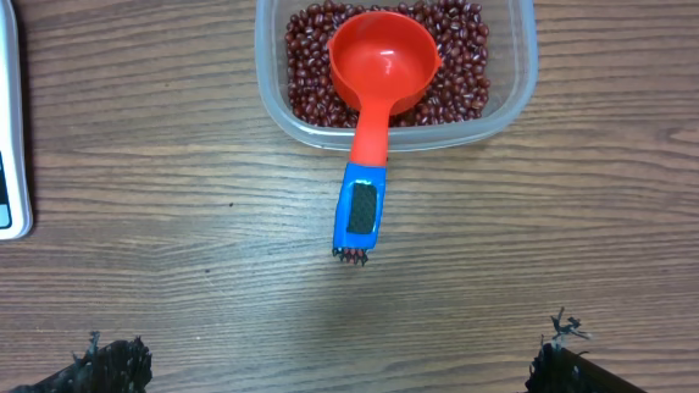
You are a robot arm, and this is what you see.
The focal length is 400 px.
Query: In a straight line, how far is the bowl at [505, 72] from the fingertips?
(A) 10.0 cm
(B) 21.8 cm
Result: B
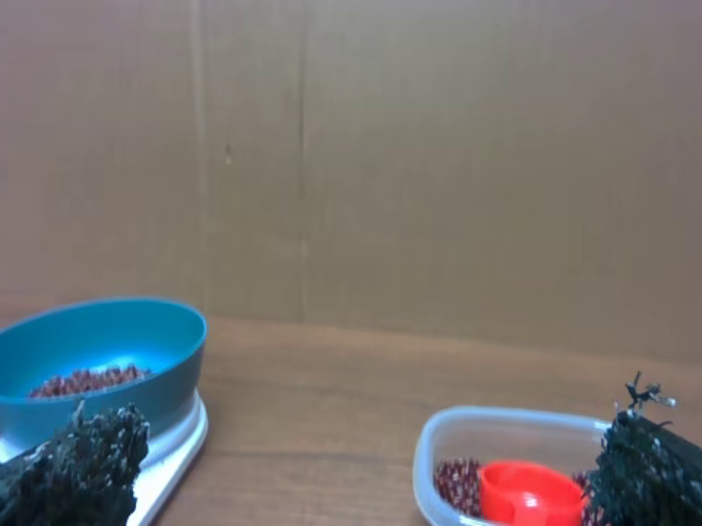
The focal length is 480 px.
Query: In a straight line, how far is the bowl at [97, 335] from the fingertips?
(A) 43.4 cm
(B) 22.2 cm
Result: A
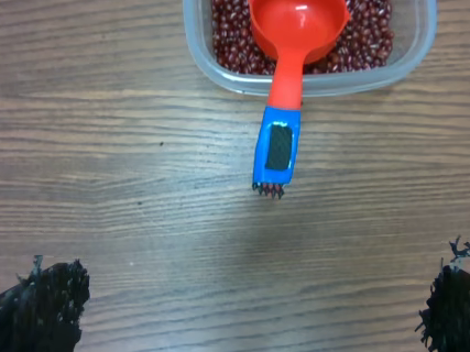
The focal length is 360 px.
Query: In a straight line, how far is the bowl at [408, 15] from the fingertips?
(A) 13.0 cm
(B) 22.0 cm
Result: B
